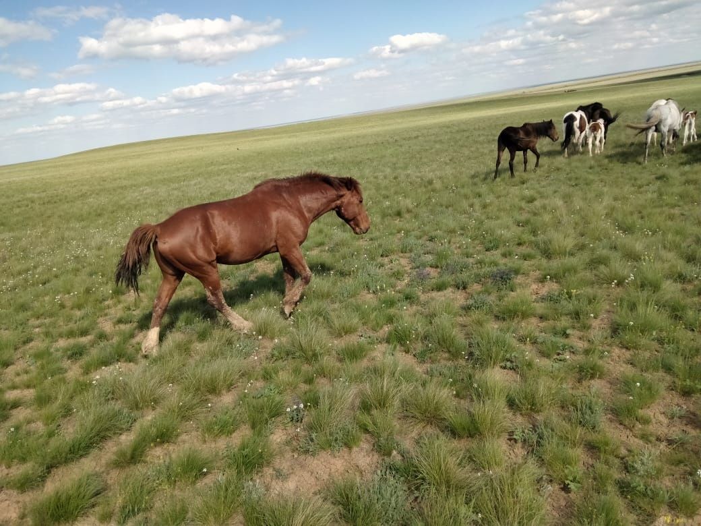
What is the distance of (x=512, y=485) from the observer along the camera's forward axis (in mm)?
2926

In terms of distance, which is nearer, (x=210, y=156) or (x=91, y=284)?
(x=91, y=284)

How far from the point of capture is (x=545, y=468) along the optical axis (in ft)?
10.6

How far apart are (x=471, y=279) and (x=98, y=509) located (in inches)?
240

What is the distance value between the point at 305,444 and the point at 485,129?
1467 inches

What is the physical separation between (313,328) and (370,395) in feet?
5.70

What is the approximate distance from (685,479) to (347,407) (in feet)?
9.48

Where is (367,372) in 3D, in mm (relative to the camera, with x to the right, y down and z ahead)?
(202, 1338, 4734)

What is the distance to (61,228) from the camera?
16.2 metres

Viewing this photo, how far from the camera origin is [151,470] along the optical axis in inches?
135

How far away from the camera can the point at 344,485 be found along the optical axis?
311cm

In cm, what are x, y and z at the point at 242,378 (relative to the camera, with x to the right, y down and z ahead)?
(-137, 148, 495)

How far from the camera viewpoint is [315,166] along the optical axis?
88.1 ft

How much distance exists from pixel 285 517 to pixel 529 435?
2.27m

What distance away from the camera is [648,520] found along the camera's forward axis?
2.76 meters

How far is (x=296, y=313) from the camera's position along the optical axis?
21.3 ft

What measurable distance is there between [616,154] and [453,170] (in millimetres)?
6662

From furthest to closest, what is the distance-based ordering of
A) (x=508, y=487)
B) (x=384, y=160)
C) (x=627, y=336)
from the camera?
1. (x=384, y=160)
2. (x=627, y=336)
3. (x=508, y=487)

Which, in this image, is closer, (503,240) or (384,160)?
(503,240)

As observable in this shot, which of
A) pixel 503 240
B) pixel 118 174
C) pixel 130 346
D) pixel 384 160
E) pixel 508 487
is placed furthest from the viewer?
pixel 118 174

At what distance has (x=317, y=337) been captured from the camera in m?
5.39

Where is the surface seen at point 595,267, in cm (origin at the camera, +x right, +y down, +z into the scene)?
(443, 8, 700)

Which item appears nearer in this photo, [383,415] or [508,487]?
[508,487]
